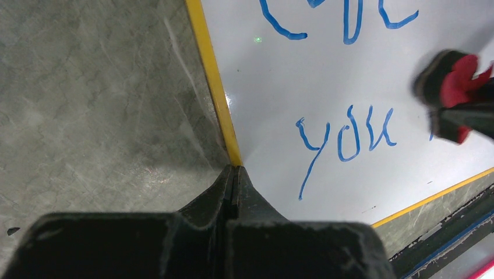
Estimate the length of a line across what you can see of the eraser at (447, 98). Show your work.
True span ≈ 5.4 cm
Edges: (431, 122), (476, 56)
Span in pixels = sqrt((476 - 431)^2 + (122 - 56)^2) = 80 px
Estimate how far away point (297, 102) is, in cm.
14.6
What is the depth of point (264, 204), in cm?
8.9
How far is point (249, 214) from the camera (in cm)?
7.9
